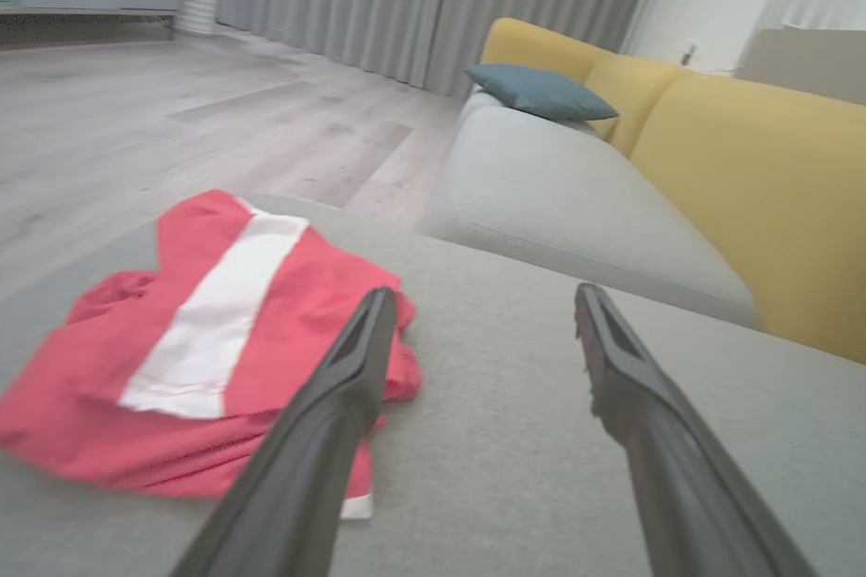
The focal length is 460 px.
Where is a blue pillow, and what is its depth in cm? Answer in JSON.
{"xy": [540, 91], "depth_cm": 169.1}
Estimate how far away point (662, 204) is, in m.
1.04
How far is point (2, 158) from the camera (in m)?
1.02
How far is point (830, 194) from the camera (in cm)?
71.7
